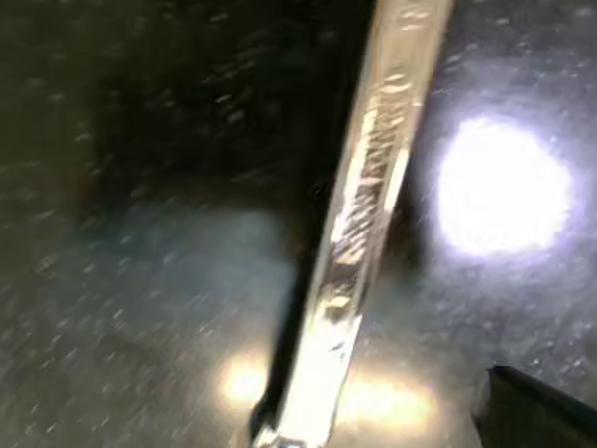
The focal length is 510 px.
Q1. Camera distance of the metal combination wrench at x=367, y=213? Round it. Use a full sentence.
A1. Measured from the camera, the metal combination wrench at x=367, y=213 is 11 centimetres away.

Q2. Estimate how far from the lens the surface at x=172, y=5 is. Round it. Tell me briefly.
A2. The surface at x=172, y=5 sits 10 centimetres from the camera.

Q3. Give me the direct distance from the surface at x=429, y=125 to the metal combination wrench at x=367, y=213. Round it. Use a full sentence.
A3. The vector from the surface at x=429, y=125 to the metal combination wrench at x=367, y=213 has a length of 2 centimetres.

Q4. farther from camera: the surface at x=533, y=313 or the surface at x=556, y=63? Use a full sentence.
A4. Comparing how far the surface at x=533, y=313 and the surface at x=556, y=63 are from the camera, the farther is the surface at x=533, y=313.

Q5. Check whether the surface at x=377, y=248 lies at a greater depth than the surface at x=462, y=425. True or false?
A5. false

Q6. Tell me the distance between the camera and the surface at x=300, y=106. Round it. Use a full sentence.
A6. The camera sees the surface at x=300, y=106 at a depth of 11 centimetres.

